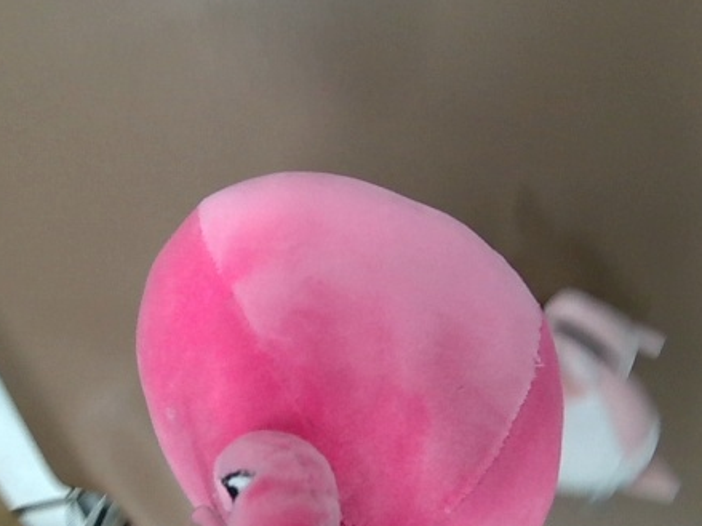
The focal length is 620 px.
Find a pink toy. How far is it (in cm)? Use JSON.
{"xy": [322, 312], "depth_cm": 17.0}
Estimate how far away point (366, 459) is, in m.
0.167
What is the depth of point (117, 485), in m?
0.655
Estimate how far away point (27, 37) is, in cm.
47.0
